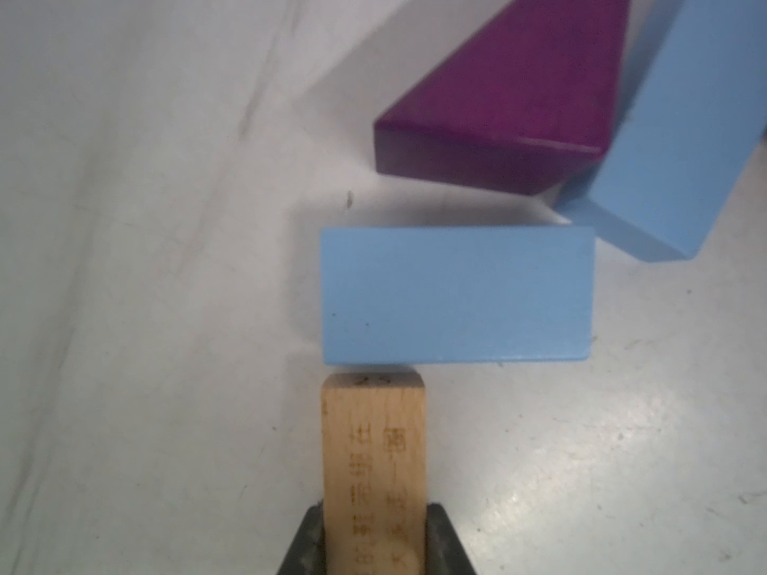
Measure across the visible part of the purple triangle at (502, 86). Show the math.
True size ≈ 3.2 cm
Opposite edges: (426, 76), (615, 103)
Size in the image = √((615 − 426)² + (103 − 76)²) = 191 px
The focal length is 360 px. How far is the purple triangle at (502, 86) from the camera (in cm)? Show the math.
Distance from the camera = focal length × true size / size in the image = 360 × 3.2 / 191 = 6.0 cm
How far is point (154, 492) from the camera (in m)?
0.10
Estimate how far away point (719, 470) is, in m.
0.09
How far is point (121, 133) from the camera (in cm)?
8.5
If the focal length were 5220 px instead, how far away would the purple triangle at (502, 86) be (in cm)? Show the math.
Distance from the camera = focal length × true size / size in the image = 5220 × 3.2 / 191 = 87.5 cm
